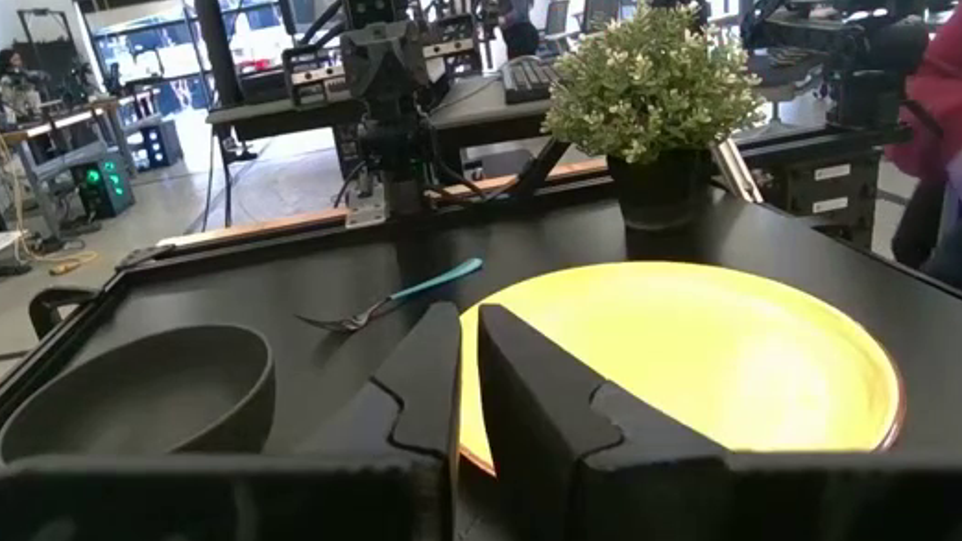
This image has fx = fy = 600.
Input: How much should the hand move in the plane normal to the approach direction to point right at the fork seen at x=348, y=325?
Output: left 7.3 cm / down 20.6 cm
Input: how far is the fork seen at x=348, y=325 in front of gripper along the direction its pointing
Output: roughly 37.5 cm
